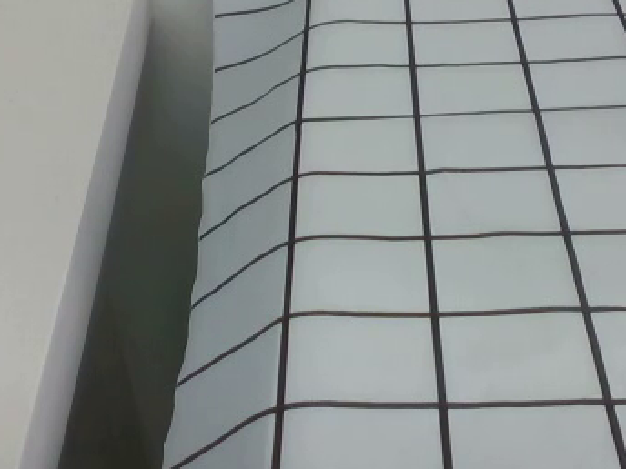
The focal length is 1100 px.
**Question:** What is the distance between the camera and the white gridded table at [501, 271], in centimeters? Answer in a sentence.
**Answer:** The distance from the camera to the white gridded table at [501, 271] is 40.9 cm.

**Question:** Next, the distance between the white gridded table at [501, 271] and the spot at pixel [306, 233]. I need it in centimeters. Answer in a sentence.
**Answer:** The distance separating the white gridded table at [501, 271] and the spot at pixel [306, 233] is roughly 7.8 cm.

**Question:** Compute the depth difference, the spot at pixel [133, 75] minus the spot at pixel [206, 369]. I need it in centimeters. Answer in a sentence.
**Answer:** The extra depth of the spot at pixel [133, 75] over the spot at pixel [206, 369] is 15.1 cm.

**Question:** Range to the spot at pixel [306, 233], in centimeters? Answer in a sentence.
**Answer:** In camera coordinates, the spot at pixel [306, 233] has a depth of 43.3 cm.

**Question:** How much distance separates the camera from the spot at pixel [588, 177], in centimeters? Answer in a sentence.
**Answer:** In this image, the depth of the spot at pixel [588, 177] is roughly 45.1 cm.

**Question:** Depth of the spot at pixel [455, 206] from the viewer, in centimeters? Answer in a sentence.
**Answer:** The camera sees the spot at pixel [455, 206] at a depth of 44.1 cm.

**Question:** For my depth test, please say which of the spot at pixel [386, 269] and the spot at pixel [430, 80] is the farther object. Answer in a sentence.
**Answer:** Of the two, the spot at pixel [386, 269] and the spot at pixel [430, 80], the farther is the spot at pixel [430, 80].

